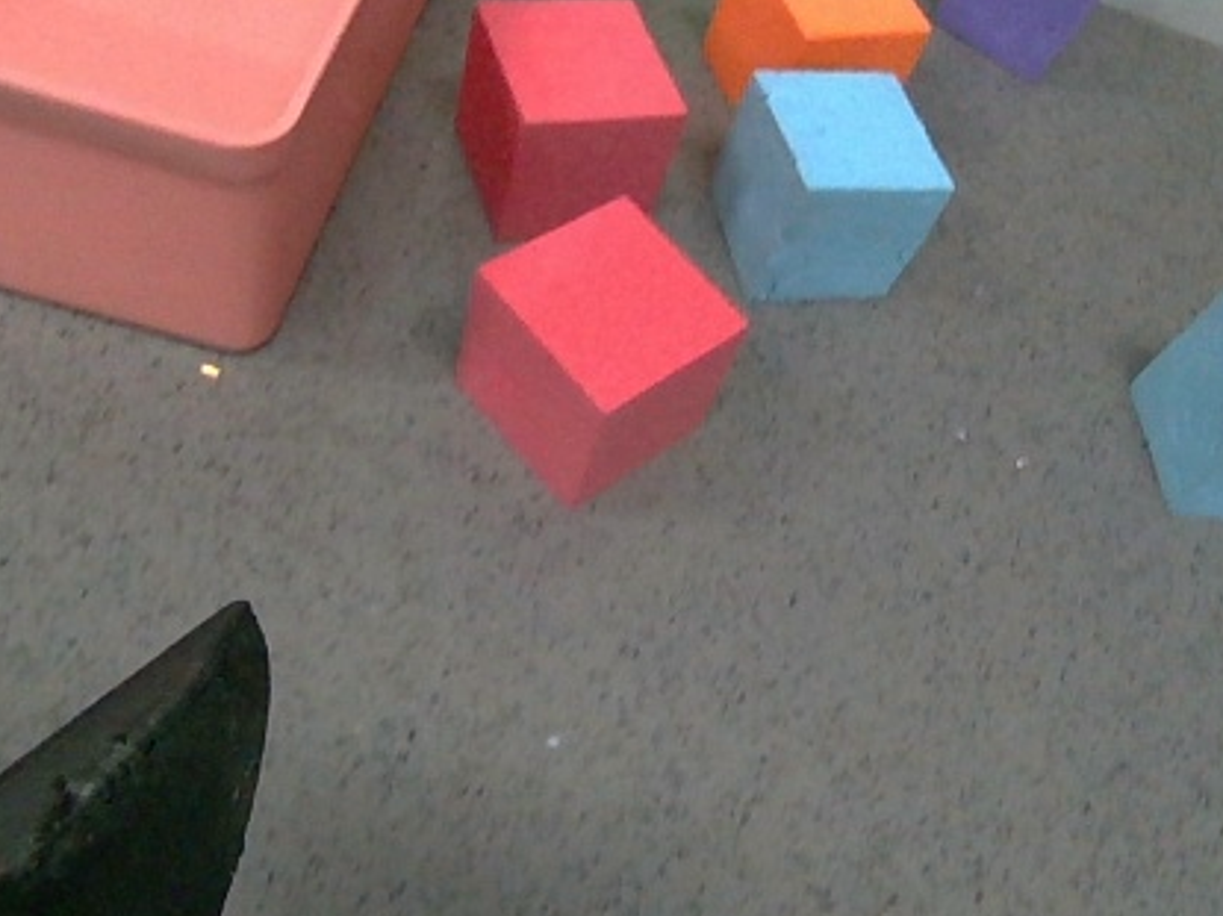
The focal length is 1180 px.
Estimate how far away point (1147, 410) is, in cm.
45.4
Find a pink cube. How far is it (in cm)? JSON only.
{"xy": [599, 346], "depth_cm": 33.5}
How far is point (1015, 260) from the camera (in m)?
0.493
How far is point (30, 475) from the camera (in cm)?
33.2
